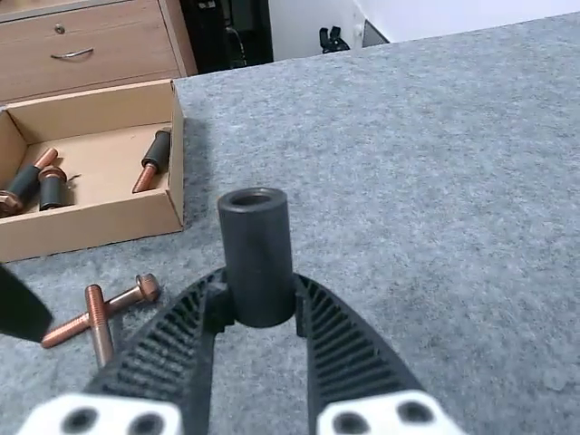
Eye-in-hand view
Input: Would a 0.83 cm slot accommodate the black sleeve at column 256, row 255 widthwise? Reply YES or NO.
Output: NO
Input: For the log: distance between the black sleeve at column 256, row 255 and the cardboard box at column 101, row 218, in cm? Reply in plain English.
Output: Measured point to point, the black sleeve at column 256, row 255 and the cardboard box at column 101, row 218 are 19.1 cm apart.
Input: Longest side of the black sleeve at column 256, row 255 — how long, in cm? Reply in plain English.
Output: The actual length of the black sleeve at column 256, row 255 is close to 4.2 cm.
Input: How far is the black sleeve at column 256, row 255 from me, looking through this camera, in cm? Reply in plain English.
Output: The photo places the black sleeve at column 256, row 255 at a depth of 11.6 cm.
